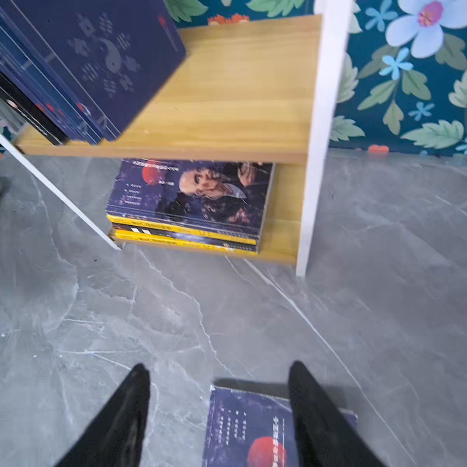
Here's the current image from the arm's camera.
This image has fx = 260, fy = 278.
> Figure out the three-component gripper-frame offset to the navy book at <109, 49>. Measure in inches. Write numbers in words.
Left: three inches / up: four inches / forward: eight inches.
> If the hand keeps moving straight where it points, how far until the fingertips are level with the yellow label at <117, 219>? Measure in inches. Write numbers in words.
Eleven inches.
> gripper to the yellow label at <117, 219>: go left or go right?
Left.
